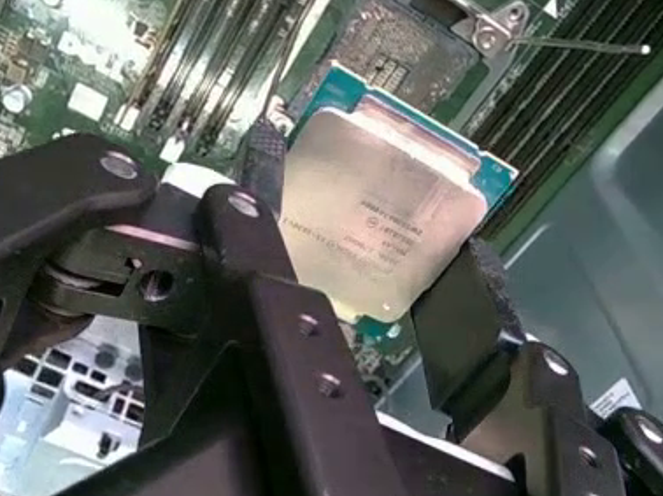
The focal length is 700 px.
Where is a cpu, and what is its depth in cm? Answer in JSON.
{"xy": [383, 209], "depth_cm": 14.3}
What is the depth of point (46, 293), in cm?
9.8
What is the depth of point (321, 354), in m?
0.08
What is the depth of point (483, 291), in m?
0.14
